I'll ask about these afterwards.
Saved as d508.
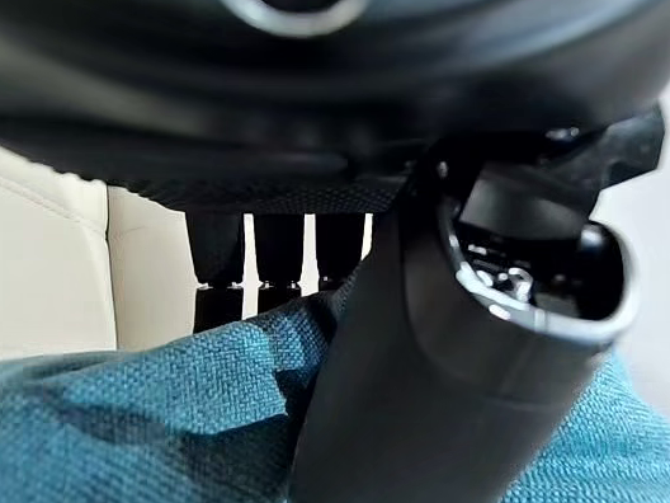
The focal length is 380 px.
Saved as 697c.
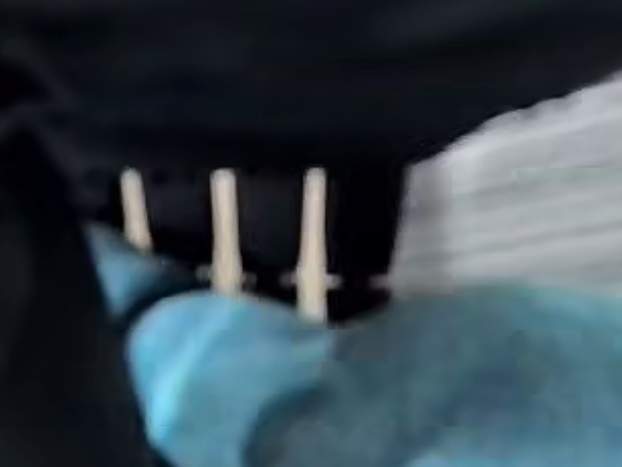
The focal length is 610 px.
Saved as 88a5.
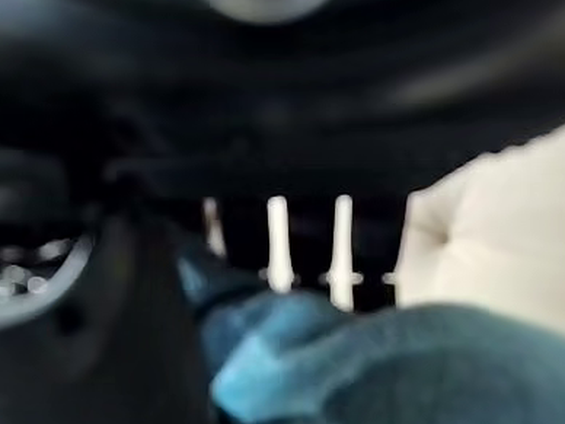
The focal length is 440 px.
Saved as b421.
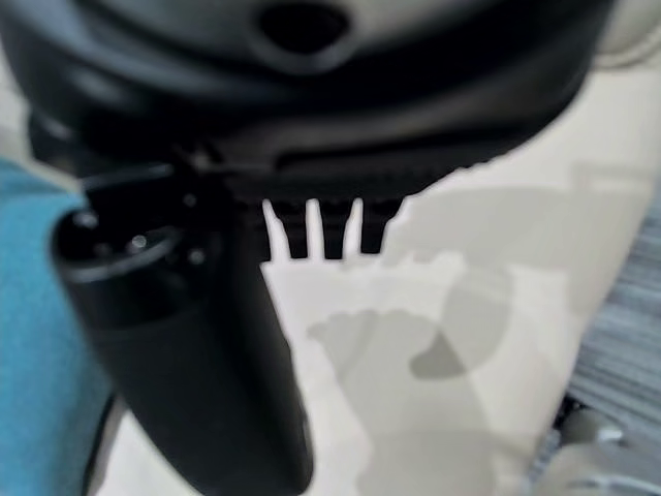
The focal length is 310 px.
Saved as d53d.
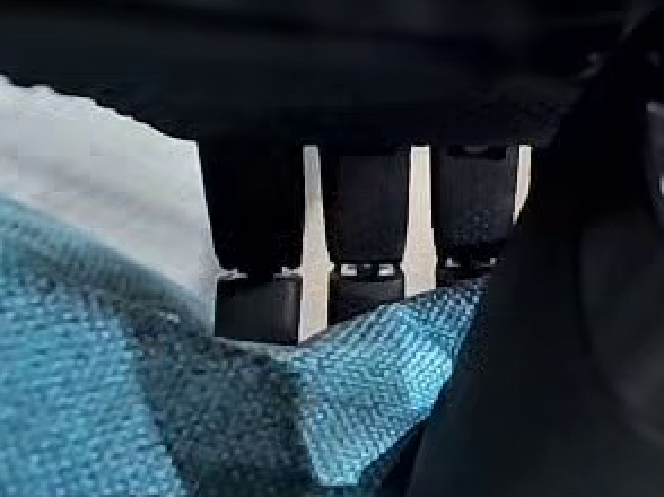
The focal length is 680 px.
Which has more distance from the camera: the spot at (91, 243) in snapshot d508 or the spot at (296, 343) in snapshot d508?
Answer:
the spot at (91, 243) in snapshot d508
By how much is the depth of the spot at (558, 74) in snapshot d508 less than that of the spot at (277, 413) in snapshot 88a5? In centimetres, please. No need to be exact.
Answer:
3 cm
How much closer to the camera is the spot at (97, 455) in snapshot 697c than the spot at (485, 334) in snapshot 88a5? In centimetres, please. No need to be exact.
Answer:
2 cm
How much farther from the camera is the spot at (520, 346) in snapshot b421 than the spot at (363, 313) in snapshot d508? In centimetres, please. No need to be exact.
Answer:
17 cm
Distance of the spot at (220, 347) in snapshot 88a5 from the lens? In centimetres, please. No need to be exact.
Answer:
approx. 9 cm
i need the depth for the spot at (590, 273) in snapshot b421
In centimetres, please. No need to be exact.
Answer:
approx. 24 cm
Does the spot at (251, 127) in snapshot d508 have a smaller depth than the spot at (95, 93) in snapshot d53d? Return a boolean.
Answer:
true
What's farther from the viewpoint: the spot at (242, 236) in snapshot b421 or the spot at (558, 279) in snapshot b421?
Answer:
the spot at (558, 279) in snapshot b421
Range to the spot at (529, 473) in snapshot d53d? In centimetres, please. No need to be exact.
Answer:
approx. 7 cm
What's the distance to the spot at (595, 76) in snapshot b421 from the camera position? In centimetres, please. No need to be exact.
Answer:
approx. 23 cm
